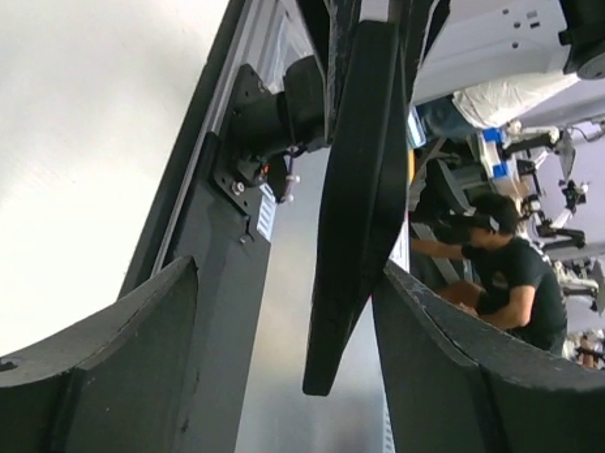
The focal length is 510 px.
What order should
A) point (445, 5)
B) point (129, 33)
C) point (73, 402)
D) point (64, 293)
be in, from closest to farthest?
point (73, 402) < point (445, 5) < point (64, 293) < point (129, 33)

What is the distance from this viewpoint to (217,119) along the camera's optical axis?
1.784 feet

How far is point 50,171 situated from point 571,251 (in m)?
3.754

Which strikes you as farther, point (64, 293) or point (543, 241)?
point (543, 241)

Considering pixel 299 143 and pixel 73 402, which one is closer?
pixel 73 402

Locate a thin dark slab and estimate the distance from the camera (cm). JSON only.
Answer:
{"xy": [356, 188], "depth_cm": 12.2}

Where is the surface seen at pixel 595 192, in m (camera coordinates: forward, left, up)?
(4.028, -2.290, 0.272)

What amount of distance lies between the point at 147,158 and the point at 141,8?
0.156 metres

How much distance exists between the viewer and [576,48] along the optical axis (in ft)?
1.405

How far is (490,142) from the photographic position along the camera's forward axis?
254.3 centimetres

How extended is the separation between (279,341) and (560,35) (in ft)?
1.307

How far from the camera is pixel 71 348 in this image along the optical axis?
81 millimetres

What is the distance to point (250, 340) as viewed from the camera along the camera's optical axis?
50.9cm

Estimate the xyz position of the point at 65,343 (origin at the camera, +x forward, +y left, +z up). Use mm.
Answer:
(84, 39, -19)

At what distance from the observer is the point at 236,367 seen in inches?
18.88

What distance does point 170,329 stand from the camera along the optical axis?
116mm

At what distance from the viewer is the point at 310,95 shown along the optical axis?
502 mm

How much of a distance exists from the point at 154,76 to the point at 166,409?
0.421 metres
